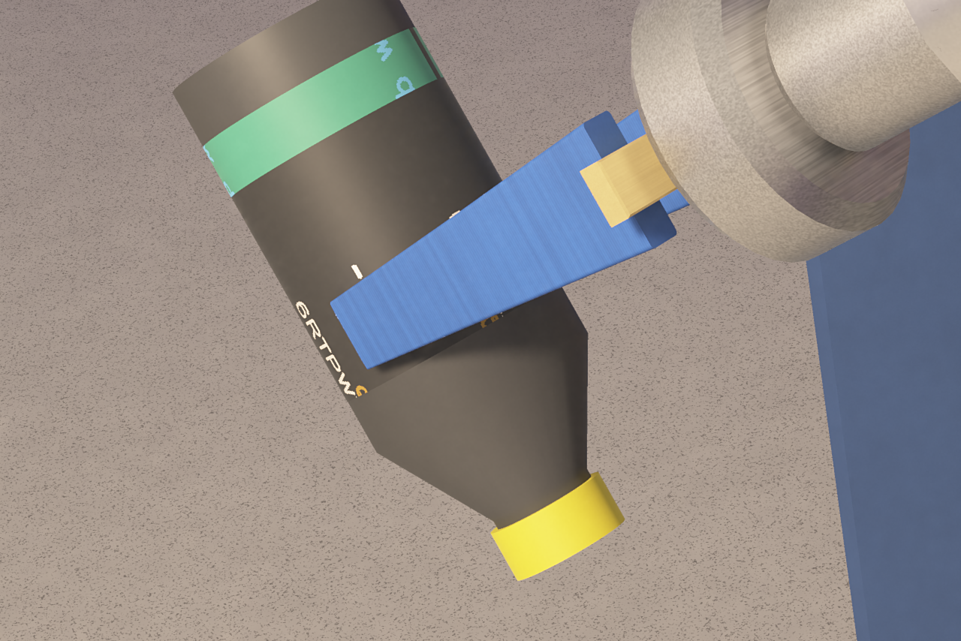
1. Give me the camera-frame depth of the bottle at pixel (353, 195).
The bottle at pixel (353, 195) sits about 78.9 centimeters away.
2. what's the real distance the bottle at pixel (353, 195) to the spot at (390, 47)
About 3.7 centimeters, straight-line.
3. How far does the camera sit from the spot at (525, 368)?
It's roughly 79.2 centimeters from the lens.
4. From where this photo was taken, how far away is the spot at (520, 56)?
371.2 centimeters.
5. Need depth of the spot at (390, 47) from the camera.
About 79.7 centimeters from the camera.
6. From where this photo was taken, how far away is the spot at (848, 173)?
Its depth is about 73.4 centimeters.
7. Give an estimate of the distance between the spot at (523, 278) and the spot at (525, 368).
approx 4.5 centimeters
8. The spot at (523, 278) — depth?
The camera is 75.2 centimeters from the spot at (523, 278).
